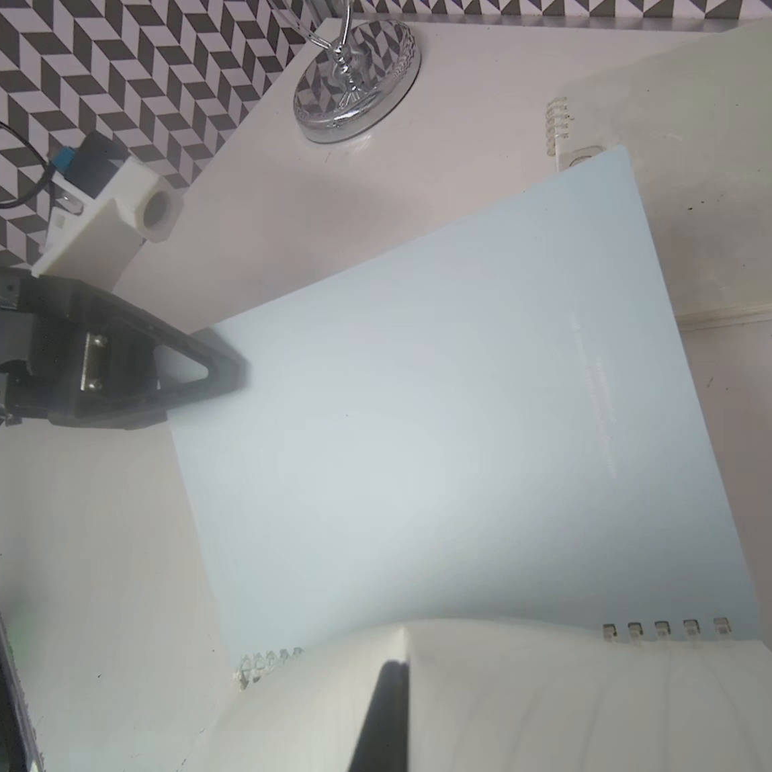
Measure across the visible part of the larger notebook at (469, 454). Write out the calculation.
Real span ≈ 26.1 cm
Edge pixels: (197, 533), (694, 390)
Span in the image = √((694 − 197)² + (533 − 390)²) = 517 px
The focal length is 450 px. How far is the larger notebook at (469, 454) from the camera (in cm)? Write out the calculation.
Distance = focal length × real span / span in the image = 450 × 26.1 / 517 = 22.7 cm
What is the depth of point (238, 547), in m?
0.26
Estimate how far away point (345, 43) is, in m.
0.48
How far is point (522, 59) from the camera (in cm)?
39.8
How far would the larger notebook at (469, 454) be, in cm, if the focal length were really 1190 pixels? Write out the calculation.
Distance = focal length × real span / span in the image = 1190 × 26.1 / 517 = 60.1 cm
